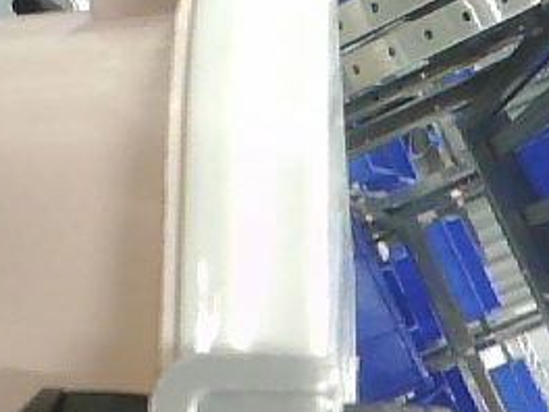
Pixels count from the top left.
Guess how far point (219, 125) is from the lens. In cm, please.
10.7 cm
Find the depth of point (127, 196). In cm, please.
11.7 cm
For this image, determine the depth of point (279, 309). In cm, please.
10.0 cm
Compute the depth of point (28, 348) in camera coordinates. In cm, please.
11.6 cm
